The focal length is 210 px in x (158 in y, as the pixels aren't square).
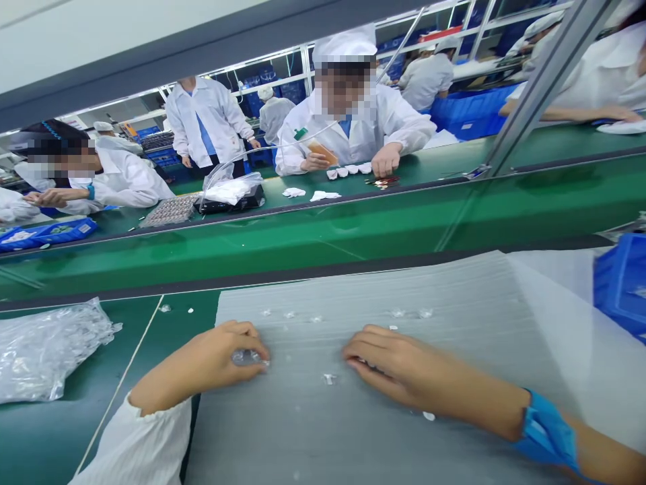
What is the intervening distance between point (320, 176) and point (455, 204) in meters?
0.490

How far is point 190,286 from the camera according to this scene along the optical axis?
432mm

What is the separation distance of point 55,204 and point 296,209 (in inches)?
36.89

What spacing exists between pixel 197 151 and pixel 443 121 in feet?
8.449

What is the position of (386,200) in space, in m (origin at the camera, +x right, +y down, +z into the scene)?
(0.242, -0.225, 0.932)

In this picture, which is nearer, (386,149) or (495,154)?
(495,154)

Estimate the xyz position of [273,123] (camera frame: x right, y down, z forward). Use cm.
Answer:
(-58.9, -188.8, 243.7)

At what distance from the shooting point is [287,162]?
0.892 meters

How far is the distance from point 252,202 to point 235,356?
1.941 ft

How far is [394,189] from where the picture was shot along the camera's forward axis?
29.07 inches

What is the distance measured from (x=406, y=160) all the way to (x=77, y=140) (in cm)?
138.0

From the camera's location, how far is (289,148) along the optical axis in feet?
3.064

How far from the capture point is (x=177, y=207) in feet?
2.470

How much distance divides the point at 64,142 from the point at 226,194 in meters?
0.712

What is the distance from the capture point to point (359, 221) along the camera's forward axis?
3.975ft

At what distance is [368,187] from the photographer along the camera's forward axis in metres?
0.765

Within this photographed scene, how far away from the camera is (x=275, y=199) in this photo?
77.2 centimetres

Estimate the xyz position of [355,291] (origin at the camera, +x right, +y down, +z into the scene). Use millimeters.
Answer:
(54, 115, 402)

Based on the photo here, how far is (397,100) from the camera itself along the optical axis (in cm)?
86.2
